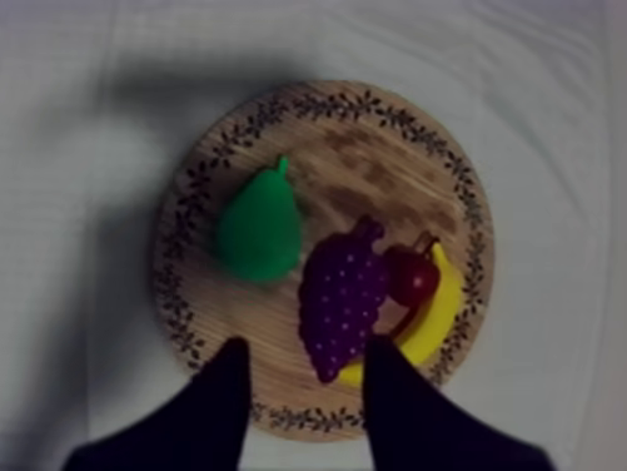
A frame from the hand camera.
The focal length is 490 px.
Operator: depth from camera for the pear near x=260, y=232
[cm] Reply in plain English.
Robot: About 33.7cm.
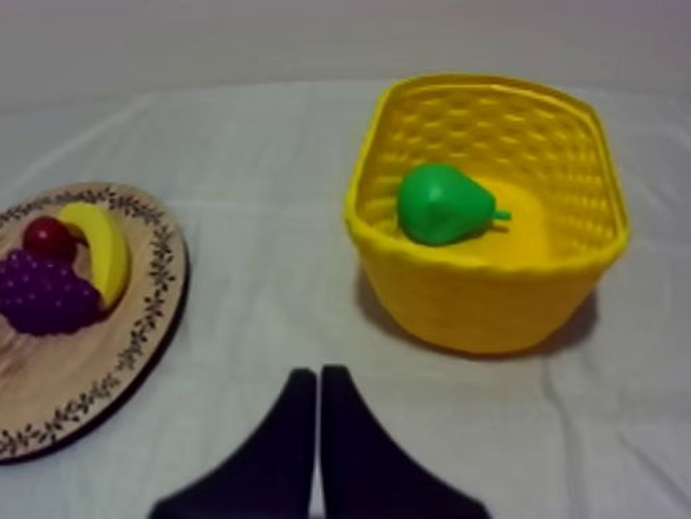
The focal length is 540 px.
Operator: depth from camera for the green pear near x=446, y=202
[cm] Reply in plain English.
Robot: About 40.6cm.
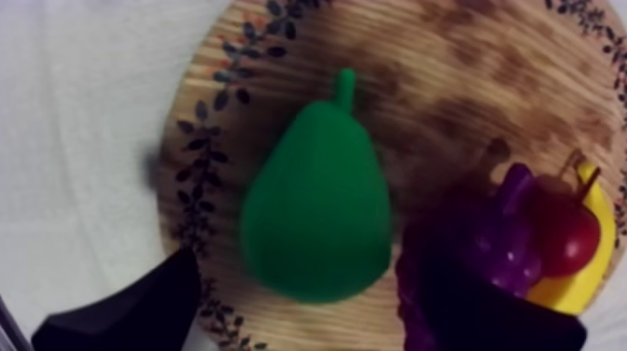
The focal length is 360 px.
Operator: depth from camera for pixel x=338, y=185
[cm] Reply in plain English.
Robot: About 12.5cm.
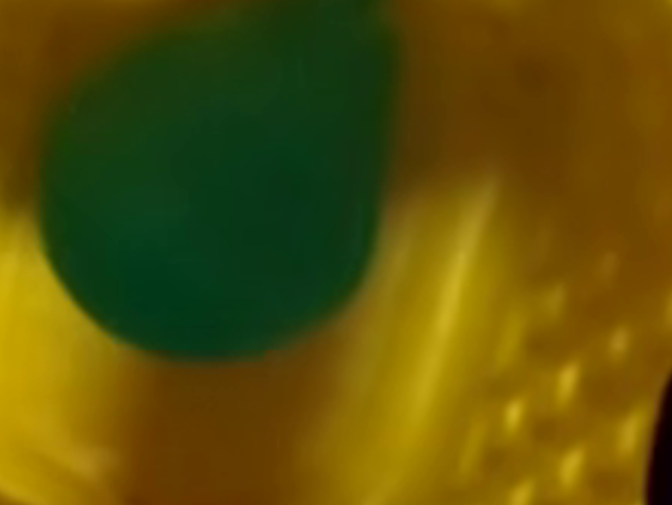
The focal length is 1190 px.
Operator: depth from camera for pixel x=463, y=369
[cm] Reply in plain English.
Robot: About 26.1cm.
